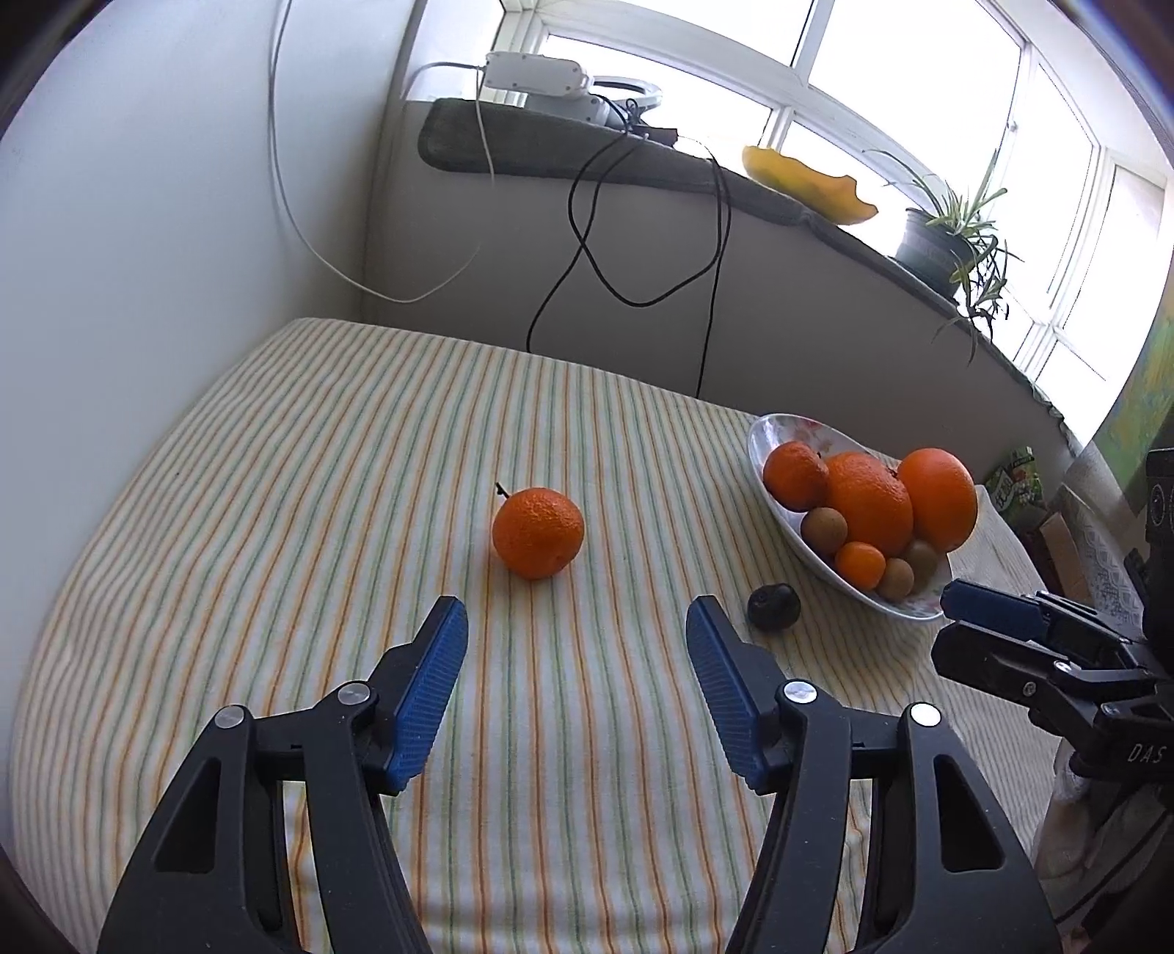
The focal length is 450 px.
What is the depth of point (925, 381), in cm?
52.7
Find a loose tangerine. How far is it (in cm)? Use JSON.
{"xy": [538, 533], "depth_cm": 16.8}
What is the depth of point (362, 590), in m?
0.154
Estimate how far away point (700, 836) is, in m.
0.115
